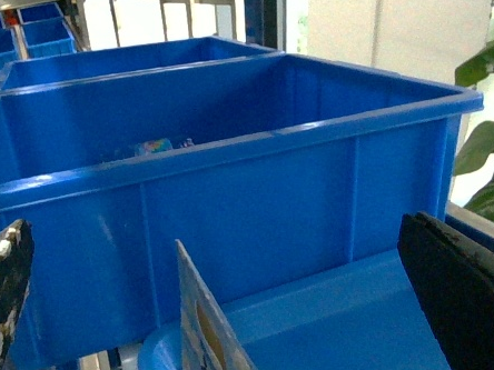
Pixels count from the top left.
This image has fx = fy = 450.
The forward offset of the blue bin seen at (309, 160) from the gripper's fingertips along the approach axis is 0.235 m.
With the gripper as reference, the blue bin seen at (309, 160) sits to the right.
